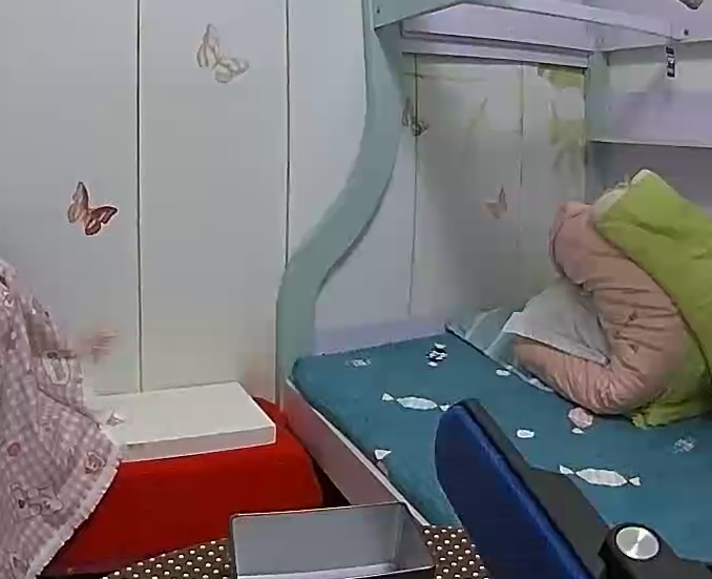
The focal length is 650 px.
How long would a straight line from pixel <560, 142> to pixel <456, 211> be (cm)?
I get 49.2 cm.
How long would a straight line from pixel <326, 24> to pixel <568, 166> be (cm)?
I get 98.9 cm.
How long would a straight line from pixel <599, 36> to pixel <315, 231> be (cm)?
I get 124.3 cm.
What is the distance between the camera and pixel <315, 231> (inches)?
Pixel <315, 231> sits about 68.7 in away.
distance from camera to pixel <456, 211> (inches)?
It's 76.6 in away.
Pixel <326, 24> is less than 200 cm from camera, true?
Yes.
